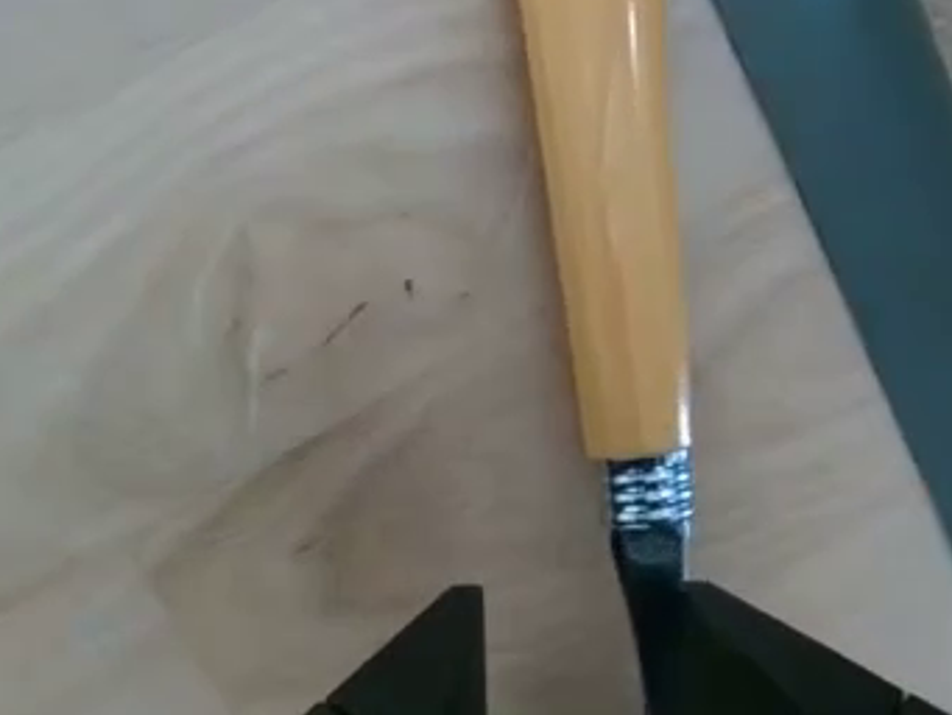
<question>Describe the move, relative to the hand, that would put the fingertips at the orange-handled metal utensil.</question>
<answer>4 mm right / 42 mm up / 11 mm forward</answer>
